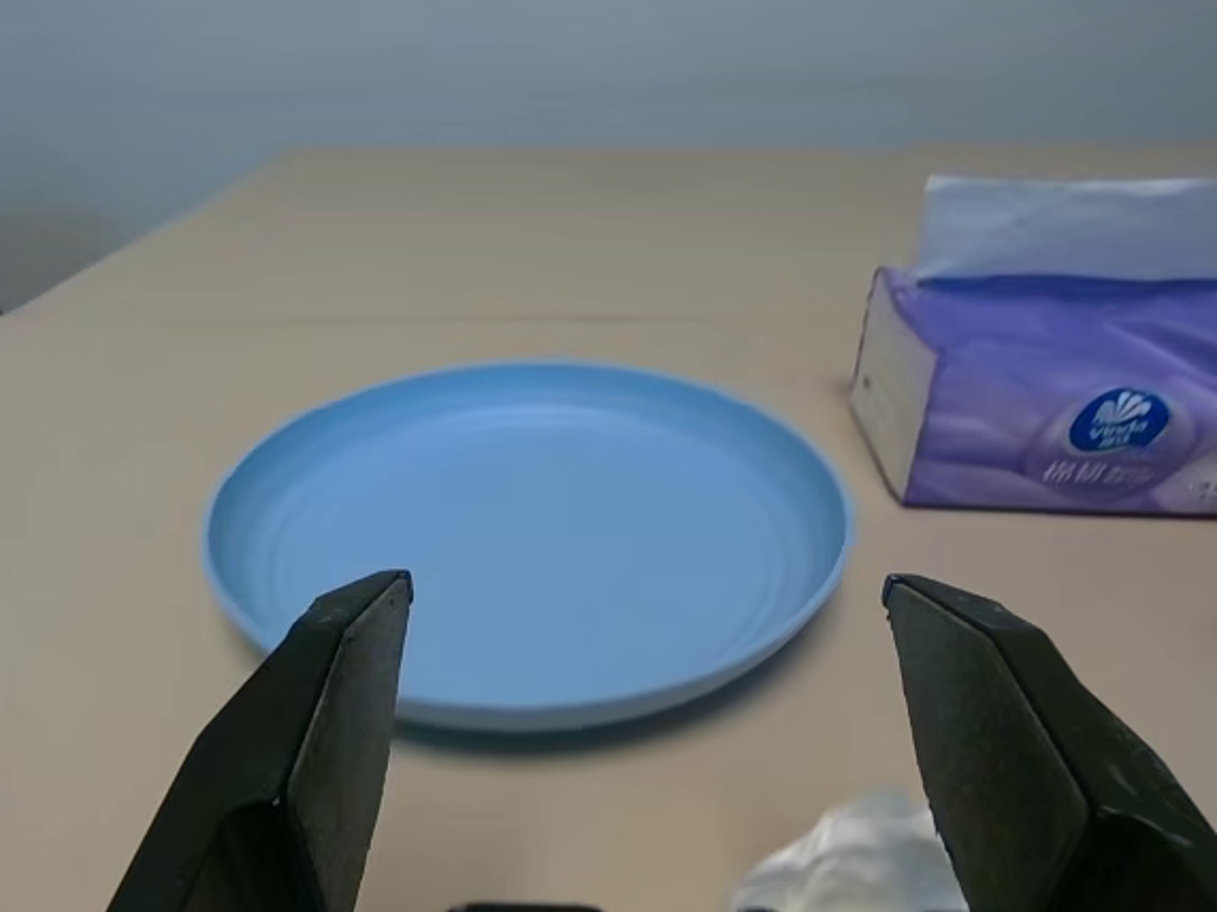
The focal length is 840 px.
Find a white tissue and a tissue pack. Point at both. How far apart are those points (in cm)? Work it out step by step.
White tissue: pixel (983, 229), depth: about 26.9 cm
Tissue pack: pixel (1053, 363), depth: about 25.6 cm
Gap across the image: about 4.8 cm
Depth gap = 26.9 - 25.6 = 1.3 cm
Distance = sqrt(gap across the image^2 + depth gap^2) = sqrt(4.8^2 + 1.3^2) = 5.0 cm
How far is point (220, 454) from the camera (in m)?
0.32
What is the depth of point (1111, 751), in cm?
7.8
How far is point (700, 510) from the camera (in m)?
0.27
